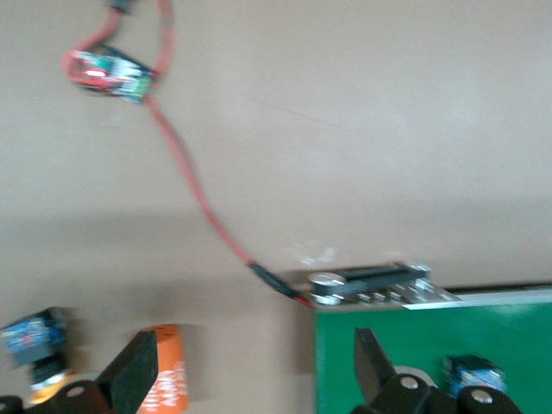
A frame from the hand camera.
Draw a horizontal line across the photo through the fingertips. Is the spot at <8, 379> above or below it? Below.
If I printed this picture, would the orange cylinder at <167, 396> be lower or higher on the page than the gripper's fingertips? Lower.
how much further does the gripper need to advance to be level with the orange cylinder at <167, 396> 133 millimeters.
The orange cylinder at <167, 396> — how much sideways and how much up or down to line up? 93 millimeters left, 122 millimeters down.
